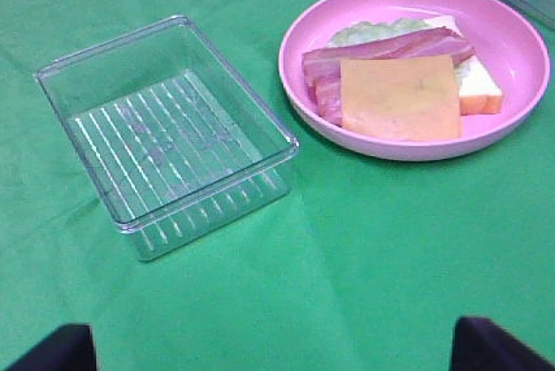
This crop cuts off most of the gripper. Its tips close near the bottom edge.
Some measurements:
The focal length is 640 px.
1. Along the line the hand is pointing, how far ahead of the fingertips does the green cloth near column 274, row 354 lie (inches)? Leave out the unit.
8.9
